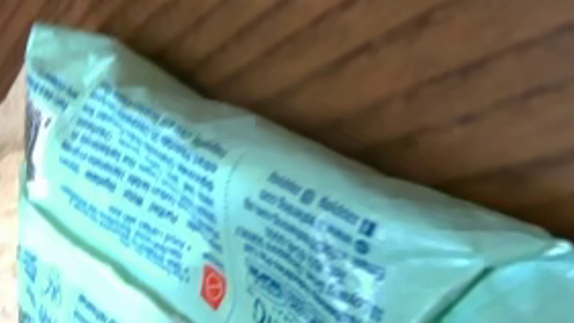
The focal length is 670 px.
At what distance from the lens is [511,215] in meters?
0.084

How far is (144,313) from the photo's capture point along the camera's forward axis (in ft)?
0.369

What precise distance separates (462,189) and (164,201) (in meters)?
0.048

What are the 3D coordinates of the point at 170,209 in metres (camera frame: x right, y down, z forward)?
(-0.019, 0.008, 0.108)

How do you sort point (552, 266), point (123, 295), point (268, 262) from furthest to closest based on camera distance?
point (123, 295)
point (268, 262)
point (552, 266)

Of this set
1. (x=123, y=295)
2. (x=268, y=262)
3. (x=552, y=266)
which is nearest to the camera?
(x=552, y=266)

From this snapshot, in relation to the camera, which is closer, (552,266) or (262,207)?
(552,266)

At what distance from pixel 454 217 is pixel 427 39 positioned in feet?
0.083

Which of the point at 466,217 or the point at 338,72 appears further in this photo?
the point at 338,72

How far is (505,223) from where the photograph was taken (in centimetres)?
7.9

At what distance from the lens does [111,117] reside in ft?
0.390

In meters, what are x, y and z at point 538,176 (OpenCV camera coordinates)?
(0.031, 0.002, 0.081)

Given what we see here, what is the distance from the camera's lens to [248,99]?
4.71 inches

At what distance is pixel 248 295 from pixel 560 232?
0.043m

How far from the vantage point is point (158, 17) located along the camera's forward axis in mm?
139

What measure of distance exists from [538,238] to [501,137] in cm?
1.4

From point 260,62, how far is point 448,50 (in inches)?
1.52

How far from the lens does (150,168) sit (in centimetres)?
11.1

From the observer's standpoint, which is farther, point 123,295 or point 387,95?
point 123,295

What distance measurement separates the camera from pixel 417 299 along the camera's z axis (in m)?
0.078

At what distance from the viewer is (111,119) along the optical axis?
0.119 m

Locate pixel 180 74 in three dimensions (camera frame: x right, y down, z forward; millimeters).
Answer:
(-21, -18, 134)
